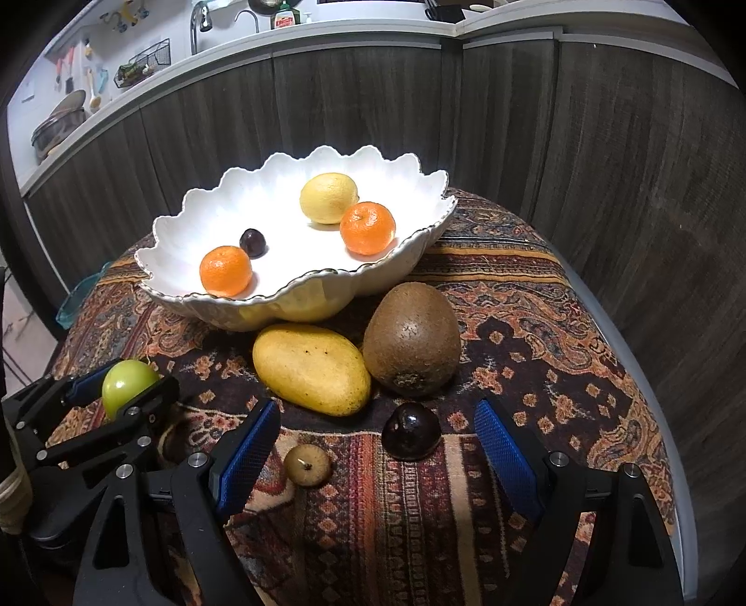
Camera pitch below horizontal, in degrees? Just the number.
43

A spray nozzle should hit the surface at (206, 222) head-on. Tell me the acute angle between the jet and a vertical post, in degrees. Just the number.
53

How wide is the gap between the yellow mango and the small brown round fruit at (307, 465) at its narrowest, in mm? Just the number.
18

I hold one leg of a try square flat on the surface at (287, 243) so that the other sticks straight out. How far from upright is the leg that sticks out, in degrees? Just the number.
3

